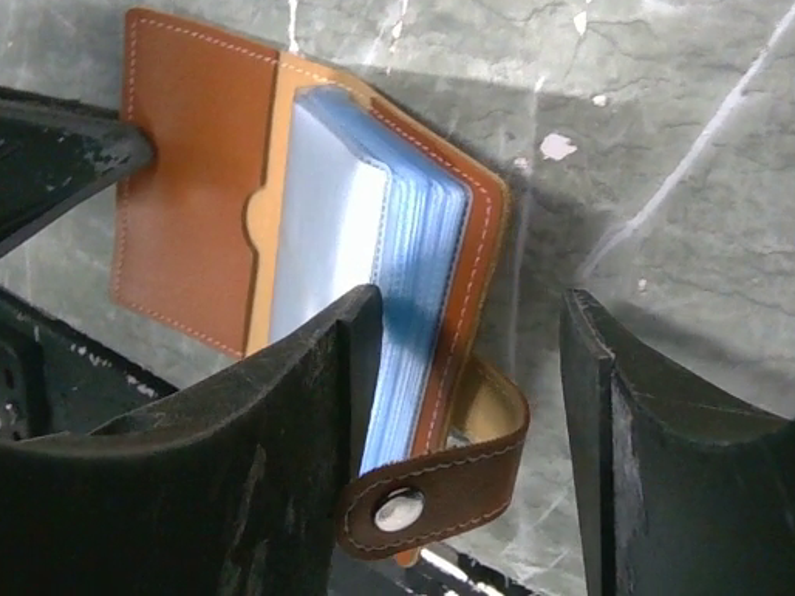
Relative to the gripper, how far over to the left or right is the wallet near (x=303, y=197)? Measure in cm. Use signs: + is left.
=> +4.4
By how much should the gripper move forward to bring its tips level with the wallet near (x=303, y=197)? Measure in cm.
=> 3.5
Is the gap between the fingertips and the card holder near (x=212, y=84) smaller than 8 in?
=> Yes
